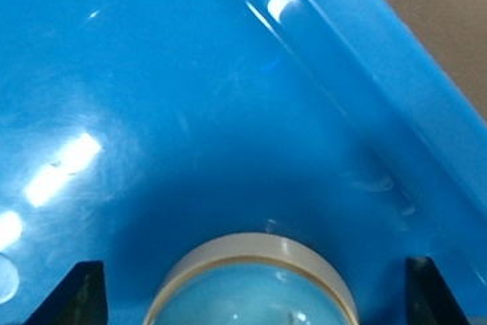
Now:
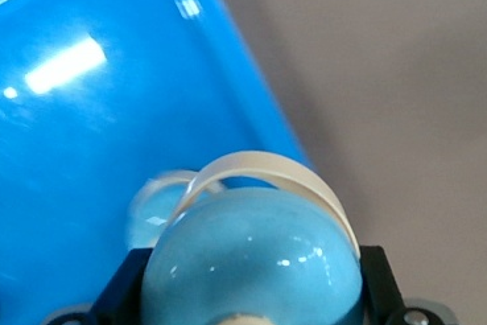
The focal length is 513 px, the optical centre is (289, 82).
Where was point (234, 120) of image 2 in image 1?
[310, 110]
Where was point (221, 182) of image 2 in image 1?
moved
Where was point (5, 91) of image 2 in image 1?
out of view
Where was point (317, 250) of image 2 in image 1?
moved
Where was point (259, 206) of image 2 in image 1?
moved
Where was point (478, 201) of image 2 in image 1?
out of view
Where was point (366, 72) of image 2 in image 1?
out of view
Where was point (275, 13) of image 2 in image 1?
out of view
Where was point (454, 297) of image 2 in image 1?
out of view
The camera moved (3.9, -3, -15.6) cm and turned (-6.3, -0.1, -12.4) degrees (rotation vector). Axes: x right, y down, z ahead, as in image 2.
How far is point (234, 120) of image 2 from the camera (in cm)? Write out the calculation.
Same point in image 1: (310, 110)
Lens distortion: small
With the camera's turn undone = (310, 110) rotated by (6.3, 0.1, 12.4) degrees = (310, 58)
Shift in x = 310 − 234 = 76 px
Pixels from centre = 310 − 289 = 21 px
Depth = (focal length × move right − pixels from centre × move ahead) / shift = (513 × 3.9 − 21 × (-15.6)) / 76 = (2000.7 − (-327.6)) / 76 = 2328.3 / 76 = 30.6 cm
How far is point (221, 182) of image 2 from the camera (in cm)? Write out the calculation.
Same point in image 1: it moved, so can't triangulate
Depth ≈ 14.8 cm
